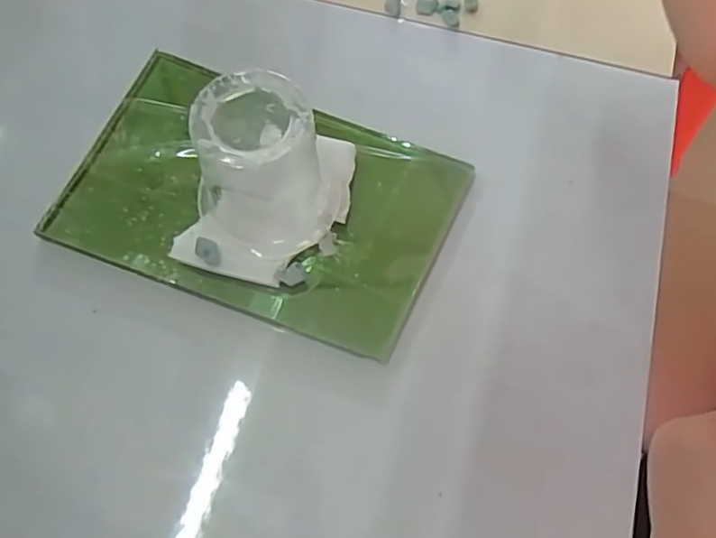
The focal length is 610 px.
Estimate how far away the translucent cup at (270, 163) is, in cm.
15.2
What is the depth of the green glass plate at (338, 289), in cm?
17.1
